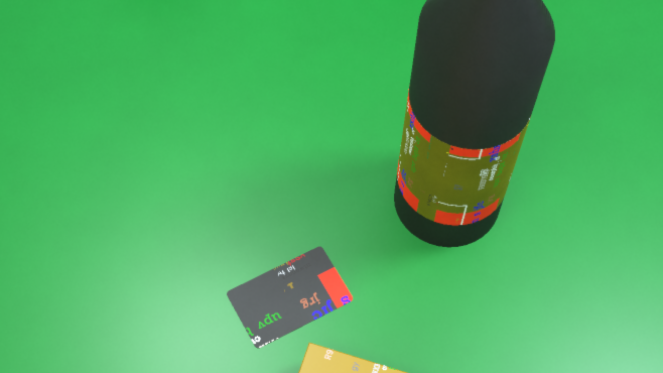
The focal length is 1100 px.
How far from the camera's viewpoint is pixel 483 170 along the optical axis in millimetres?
777

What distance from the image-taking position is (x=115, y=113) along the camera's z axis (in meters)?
0.940

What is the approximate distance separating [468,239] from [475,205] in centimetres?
6.0

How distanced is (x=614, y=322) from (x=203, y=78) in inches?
15.87

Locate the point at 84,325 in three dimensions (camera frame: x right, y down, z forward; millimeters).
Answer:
(-191, 107, 847)

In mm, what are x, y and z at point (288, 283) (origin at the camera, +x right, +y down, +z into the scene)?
(-34, 77, 866)

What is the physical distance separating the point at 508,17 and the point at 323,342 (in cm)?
31.1

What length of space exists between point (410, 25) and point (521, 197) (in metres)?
0.195

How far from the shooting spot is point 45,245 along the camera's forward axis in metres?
0.879

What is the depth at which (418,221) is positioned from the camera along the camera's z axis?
865 mm

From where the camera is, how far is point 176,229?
0.888 meters

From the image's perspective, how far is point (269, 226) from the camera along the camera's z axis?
89.1 cm

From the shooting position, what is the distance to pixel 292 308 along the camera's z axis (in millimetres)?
856

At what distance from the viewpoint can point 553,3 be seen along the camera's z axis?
3.299ft
